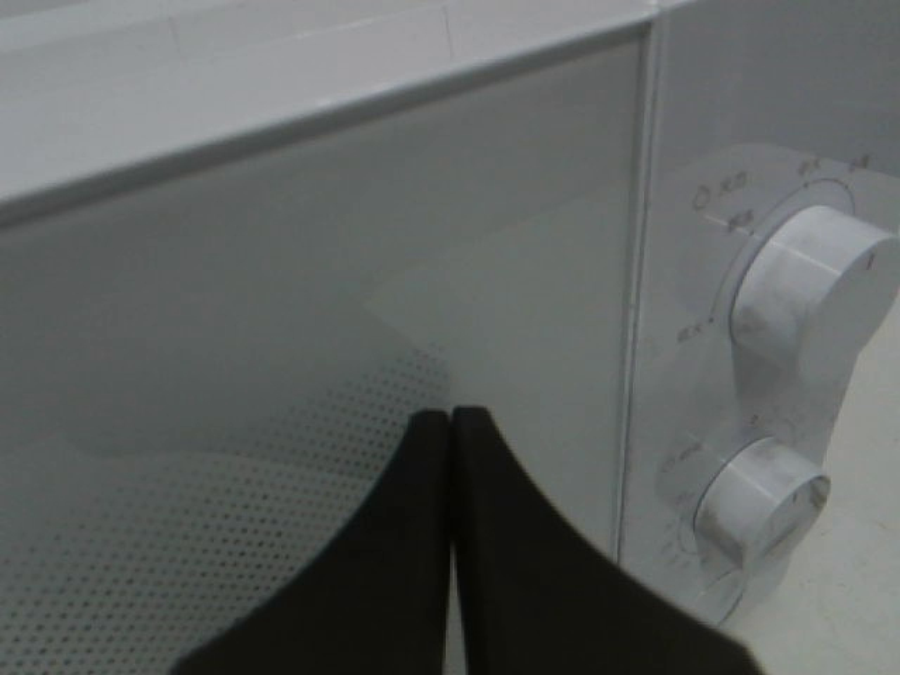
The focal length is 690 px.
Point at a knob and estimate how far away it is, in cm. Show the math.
Position in the image: (817, 291)
Opposite edges: (780, 364), (853, 218)
Size in the image = √((853 − 780)² + (364 − 218)²) = 163 px
Actual size ≈ 3.1 cm
Distance from the camera = focal length × actual size ÷ size in the image = 690 × 3.1 ÷ 163 = 13.1 cm
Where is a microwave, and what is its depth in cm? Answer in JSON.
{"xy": [298, 225], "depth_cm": 9.1}
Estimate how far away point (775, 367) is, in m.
0.165
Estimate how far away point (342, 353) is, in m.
0.104
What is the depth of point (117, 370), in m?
0.088
